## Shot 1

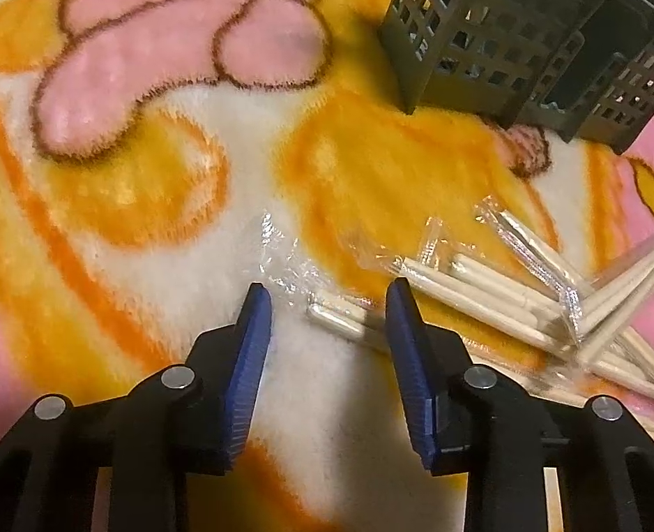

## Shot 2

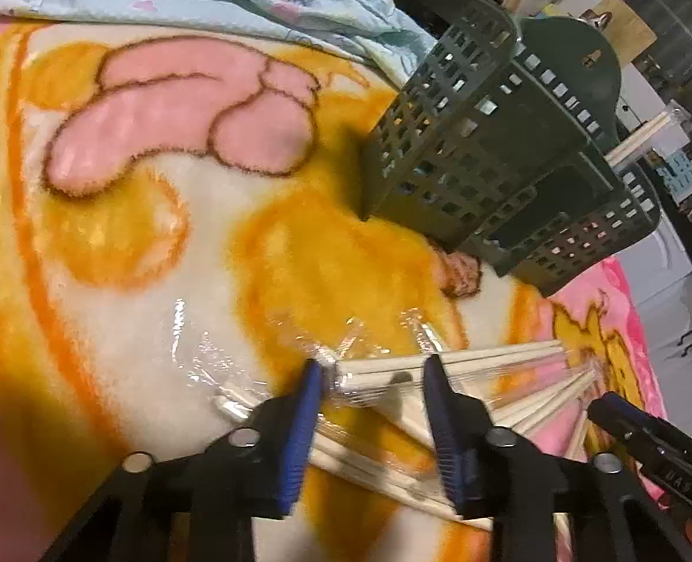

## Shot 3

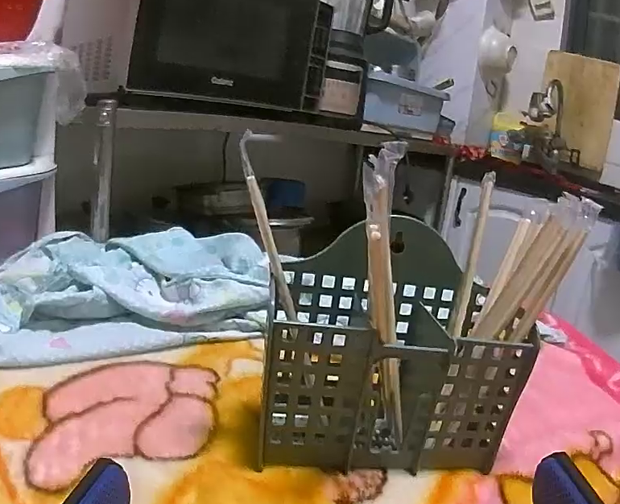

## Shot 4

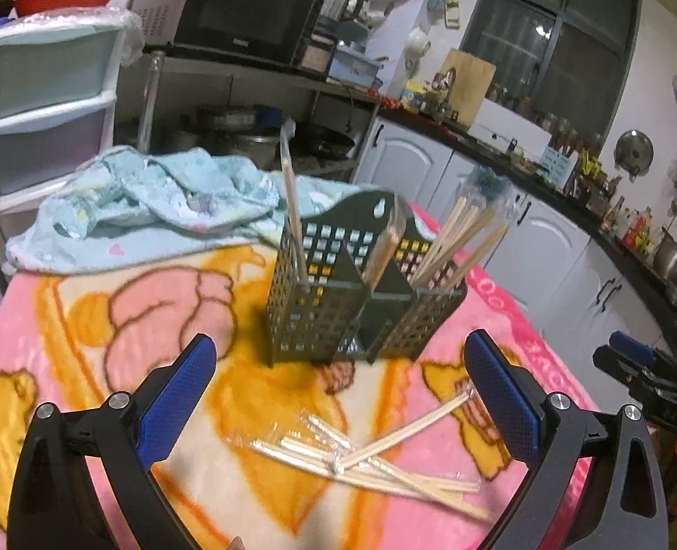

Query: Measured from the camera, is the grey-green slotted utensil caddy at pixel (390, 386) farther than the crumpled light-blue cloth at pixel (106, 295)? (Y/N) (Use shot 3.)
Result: N
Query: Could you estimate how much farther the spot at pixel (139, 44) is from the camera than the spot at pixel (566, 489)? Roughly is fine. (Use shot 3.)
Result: It's 62 centimeters deeper.
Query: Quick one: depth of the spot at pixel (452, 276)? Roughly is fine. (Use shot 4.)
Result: Maybe 29 centimeters.
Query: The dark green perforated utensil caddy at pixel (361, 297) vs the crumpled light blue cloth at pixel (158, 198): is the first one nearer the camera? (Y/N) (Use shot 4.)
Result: Y
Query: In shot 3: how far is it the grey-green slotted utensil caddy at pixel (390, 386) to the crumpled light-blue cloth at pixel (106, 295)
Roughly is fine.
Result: Estimated: 30 centimeters.
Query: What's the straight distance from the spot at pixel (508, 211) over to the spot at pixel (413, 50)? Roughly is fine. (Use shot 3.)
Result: It's about 62 centimeters.
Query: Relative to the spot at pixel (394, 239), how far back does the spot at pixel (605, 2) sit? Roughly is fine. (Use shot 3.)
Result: The spot at pixel (605, 2) sits 141 centimeters further back.
